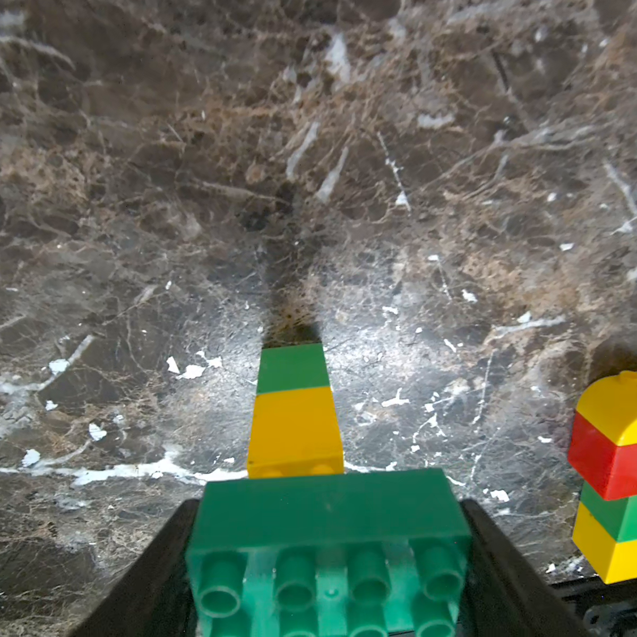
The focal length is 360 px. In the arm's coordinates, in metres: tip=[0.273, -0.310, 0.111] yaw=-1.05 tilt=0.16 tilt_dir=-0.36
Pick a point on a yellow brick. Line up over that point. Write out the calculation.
Yellow brick: pixel (297, 436)
Where the gripper would land: (326, 520)
Gap right in the picture ≈ -0.007 m
Gap up in the picture ≈ 0.003 m
Picture right, in the arm's axes = (cos(yaw), sin(yaw)) = (cos(-1.05), sin(-1.05)) = (0.498, -0.867)
Picture up, in the arm's axes = (-sin(yaw), cos(yaw)) = (0.867, 0.498)
Move = gap right · picture right + gap up · picture up = -0.007 · (0.498, -0.867) + 0.003 · (0.867, 0.498) = (-0.001, 0.008) m
Goal = tip + move = (0.273, -0.310) + (-0.001, 0.008) = (0.272, -0.302) m
Distance to move = √((-0.001)² + 0.008²) = 0.008 m
Lined up to begin with (within 0.02 m)? 0.008 < 0.02, so yes
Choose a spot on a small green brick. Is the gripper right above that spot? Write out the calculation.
Small green brick: pixel (633, 518)
Where the gripper would land: (326, 520)
Gap right in the picture ≈ 0.196 m
Gap up in the picture ≈ -0.103 m
Picture right, in the arm's axes = (cos(yaw), sin(yaw)) = (cos(-1.05), sin(-1.05)) = (0.498, -0.867)
Picture up, in the arm's axes = (-sin(yaw), cos(yaw)) = (0.867, 0.498)
Move = gap right · picture right + gap up · picture up = 0.196 · (0.498, -0.867) + (-0.103) · (0.867, 0.498) = (0.008, -0.221) m
Goal = tip + move = (0.273, -0.310) + (0.008, -0.221) = (0.281, -0.531) m
Distance to move = √(0.008² + (-0.221)²) = 0.221 m
Lined up (within 0.02 m)? 0.221 ≥ 0.02, so no
